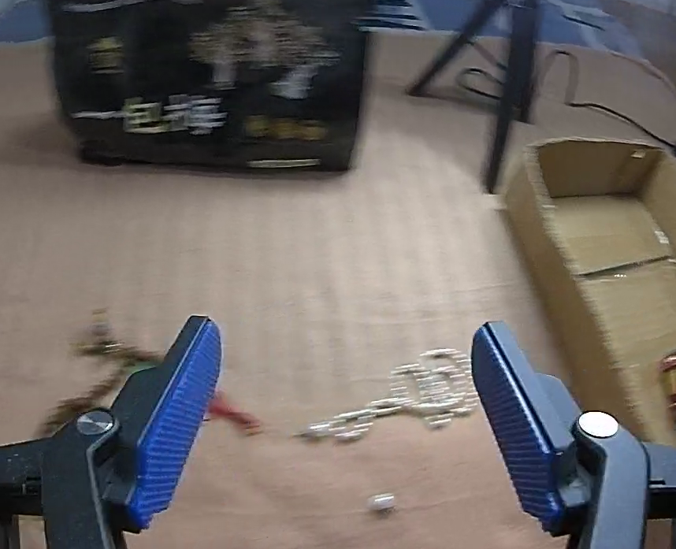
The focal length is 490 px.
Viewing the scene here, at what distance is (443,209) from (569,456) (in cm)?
31.3

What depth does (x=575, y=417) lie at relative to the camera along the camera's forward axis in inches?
3.25

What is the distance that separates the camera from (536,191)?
309 millimetres

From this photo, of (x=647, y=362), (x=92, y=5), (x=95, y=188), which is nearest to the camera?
(x=92, y=5)

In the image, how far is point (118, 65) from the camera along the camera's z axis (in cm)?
29.4

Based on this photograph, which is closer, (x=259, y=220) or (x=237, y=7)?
(x=237, y=7)

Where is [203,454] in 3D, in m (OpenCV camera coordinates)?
(-0.075, 0.105, 0.257)

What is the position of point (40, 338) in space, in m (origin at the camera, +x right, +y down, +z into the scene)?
(-0.194, 0.048, 0.275)

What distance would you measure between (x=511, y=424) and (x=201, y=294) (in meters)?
0.253

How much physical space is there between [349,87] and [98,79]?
0.598 ft

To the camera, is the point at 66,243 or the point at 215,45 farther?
the point at 66,243

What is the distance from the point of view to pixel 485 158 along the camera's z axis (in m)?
0.410

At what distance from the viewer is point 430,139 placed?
1.358 ft

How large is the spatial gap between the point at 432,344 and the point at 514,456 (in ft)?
0.735

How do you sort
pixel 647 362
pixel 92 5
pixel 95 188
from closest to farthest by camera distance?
pixel 92 5 → pixel 647 362 → pixel 95 188

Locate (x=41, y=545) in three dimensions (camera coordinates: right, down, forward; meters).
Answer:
(-0.167, 0.164, 0.209)

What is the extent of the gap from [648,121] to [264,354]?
1.700 ft

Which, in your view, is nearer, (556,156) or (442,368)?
(442,368)

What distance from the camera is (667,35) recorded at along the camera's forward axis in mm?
1417

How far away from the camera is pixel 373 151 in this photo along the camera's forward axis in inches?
15.63

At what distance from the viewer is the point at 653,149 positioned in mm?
353

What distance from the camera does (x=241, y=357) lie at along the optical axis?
0.291 m

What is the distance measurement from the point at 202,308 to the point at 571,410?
0.841 ft
